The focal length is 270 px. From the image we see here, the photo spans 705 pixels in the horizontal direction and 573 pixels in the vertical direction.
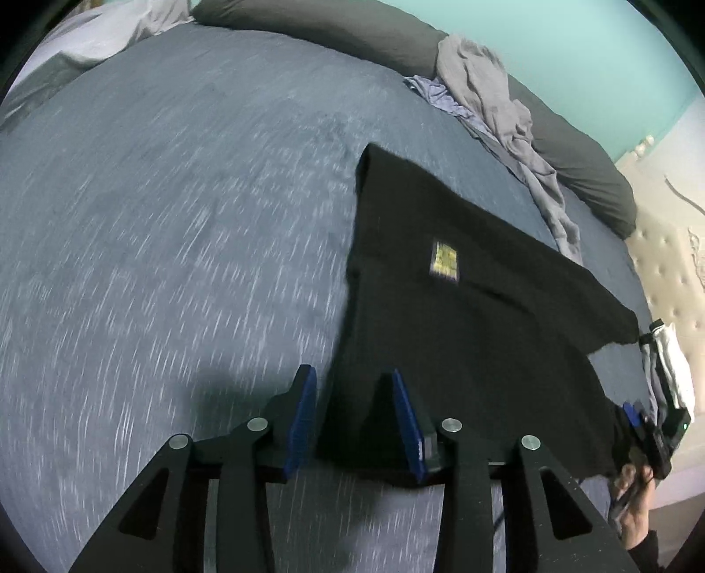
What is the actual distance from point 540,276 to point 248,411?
32.3 cm

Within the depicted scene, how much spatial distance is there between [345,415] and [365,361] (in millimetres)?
34

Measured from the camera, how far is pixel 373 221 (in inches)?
8.37

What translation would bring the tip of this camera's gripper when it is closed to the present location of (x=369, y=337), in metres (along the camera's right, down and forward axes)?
(0.010, -0.012, 0.035)

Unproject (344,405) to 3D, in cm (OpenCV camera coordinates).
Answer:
(-0.5, 5.8, 14.3)

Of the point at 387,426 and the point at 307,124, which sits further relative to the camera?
the point at 307,124

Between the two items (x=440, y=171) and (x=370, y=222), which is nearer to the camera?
(x=370, y=222)

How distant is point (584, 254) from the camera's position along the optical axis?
49.7 centimetres

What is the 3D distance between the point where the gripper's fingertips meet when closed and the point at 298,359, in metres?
0.05

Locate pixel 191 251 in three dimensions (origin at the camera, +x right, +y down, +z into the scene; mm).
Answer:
(-110, -33, 160)

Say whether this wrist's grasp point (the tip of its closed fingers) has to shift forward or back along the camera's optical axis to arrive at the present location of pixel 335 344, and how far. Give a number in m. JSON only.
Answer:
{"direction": "forward", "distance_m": 0.044}

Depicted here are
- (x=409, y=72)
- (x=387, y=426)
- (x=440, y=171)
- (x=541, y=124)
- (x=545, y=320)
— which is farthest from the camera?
(x=541, y=124)

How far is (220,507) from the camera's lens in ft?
0.14

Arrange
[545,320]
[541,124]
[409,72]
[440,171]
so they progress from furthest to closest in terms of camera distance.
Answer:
[541,124]
[409,72]
[440,171]
[545,320]

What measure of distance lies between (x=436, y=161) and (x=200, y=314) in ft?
1.15

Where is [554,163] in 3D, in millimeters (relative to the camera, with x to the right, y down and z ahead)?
(664, -453, 626)

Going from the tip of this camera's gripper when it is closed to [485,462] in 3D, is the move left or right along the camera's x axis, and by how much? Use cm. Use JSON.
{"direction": "right", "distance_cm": 3.6}

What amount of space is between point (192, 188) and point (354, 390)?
0.20 metres

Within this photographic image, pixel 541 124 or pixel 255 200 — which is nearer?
pixel 255 200

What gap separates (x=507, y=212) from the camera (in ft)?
1.20

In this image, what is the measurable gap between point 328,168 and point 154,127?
0.683 feet

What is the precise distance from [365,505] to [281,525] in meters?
0.06

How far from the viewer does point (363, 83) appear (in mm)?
398

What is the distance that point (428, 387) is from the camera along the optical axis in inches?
6.34

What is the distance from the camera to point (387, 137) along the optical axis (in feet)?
1.04

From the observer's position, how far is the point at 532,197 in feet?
1.55

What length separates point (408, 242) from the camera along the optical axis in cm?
21.2
